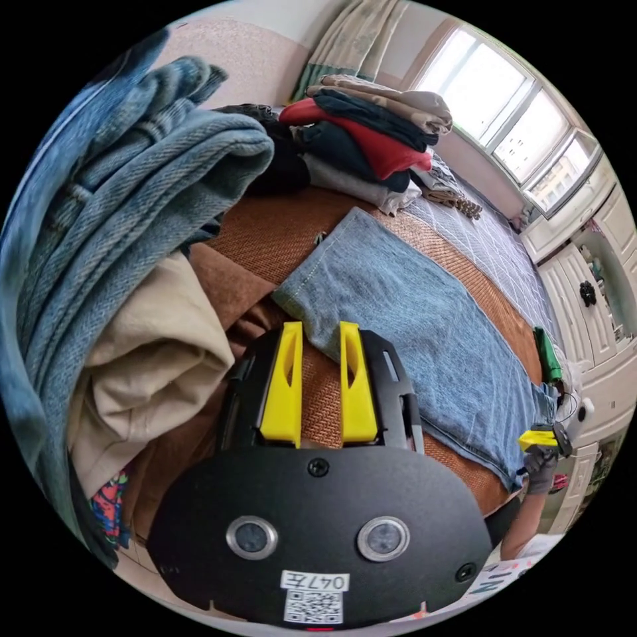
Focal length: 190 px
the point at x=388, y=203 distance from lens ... 23.5 in
